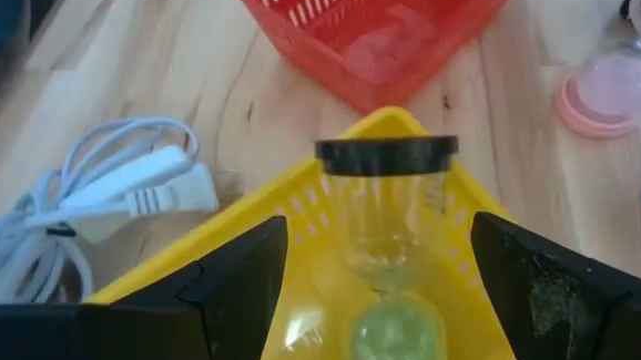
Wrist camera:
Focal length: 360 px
[INFO] lateral correction for the pink hourglass at column 616, row 71: Right
[INFO] the red basket at column 372, row 21 forward distance from tips along the approach axis: 16.6 centimetres
[INFO] EE-frame vertical error the pink hourglass at column 616, row 71: Up by 4.0 centimetres
[INFO] forward reach from the gripper tips to the pink hourglass at column 616, row 71: 8.6 centimetres
